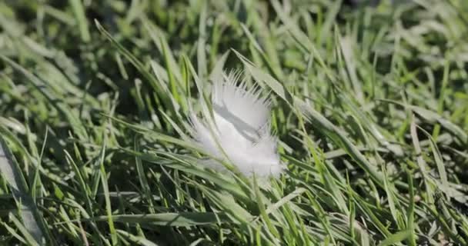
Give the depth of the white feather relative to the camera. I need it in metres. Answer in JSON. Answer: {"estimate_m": 0.438}
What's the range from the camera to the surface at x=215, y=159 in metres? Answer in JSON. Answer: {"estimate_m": 0.408}
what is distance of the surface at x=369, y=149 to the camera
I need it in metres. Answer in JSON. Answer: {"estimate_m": 0.456}
